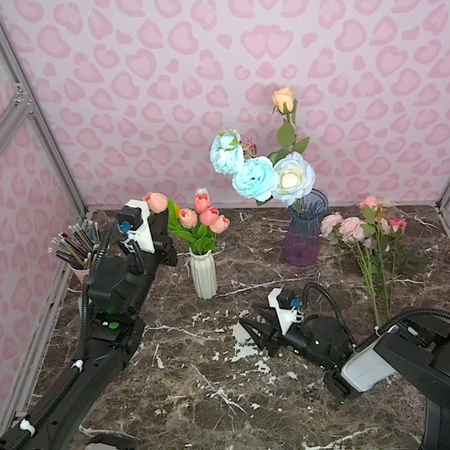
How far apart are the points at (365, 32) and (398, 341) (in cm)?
71.2
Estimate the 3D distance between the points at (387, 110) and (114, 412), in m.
1.008
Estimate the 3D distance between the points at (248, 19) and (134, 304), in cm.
67.2
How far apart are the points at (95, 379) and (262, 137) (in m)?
0.788
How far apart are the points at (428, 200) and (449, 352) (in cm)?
85.3
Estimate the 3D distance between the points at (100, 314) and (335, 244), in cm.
72.6
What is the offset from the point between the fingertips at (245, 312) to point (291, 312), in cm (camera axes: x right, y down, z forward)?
9.1, -1.9, -9.3
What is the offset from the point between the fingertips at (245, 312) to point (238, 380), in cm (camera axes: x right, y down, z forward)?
-1.5, 16.3, 3.1
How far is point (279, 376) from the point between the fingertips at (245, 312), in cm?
17.8
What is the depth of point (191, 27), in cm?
87.0
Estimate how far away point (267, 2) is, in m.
0.831
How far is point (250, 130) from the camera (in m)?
1.069
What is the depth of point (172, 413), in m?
0.835
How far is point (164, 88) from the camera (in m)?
0.972
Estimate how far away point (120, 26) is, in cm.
86.4
